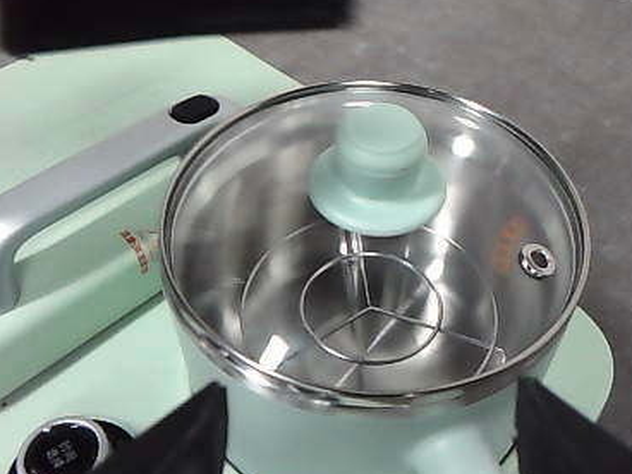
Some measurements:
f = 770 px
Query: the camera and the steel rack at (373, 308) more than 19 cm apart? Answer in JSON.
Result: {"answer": true}
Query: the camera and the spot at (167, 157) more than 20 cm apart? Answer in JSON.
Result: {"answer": true}
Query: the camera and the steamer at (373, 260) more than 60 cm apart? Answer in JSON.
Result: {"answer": false}
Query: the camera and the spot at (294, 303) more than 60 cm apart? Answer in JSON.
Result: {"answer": false}
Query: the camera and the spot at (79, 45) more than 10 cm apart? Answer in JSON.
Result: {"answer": true}
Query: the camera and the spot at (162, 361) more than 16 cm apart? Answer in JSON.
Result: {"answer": true}
